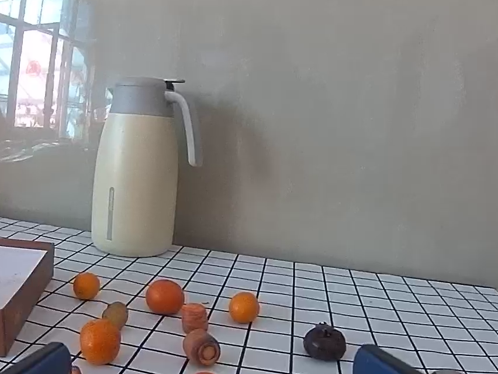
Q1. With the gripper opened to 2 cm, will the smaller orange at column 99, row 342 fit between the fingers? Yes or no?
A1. no

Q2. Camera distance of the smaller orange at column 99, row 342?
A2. 35.3 cm

